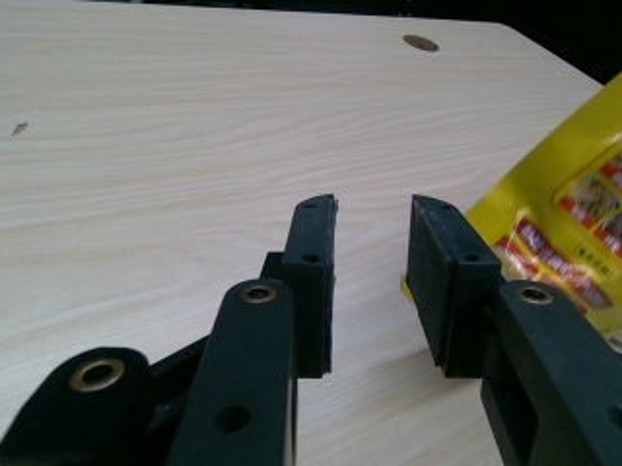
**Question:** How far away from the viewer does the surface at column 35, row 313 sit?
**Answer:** About 20.3 cm.

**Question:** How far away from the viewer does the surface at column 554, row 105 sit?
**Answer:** About 48.9 cm.

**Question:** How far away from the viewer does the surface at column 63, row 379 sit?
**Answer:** About 6.0 cm.

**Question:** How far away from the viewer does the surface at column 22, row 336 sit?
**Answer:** About 19.4 cm.

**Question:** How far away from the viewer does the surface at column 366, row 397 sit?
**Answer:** About 19.9 cm.

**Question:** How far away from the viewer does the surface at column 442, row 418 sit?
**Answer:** About 19.8 cm.

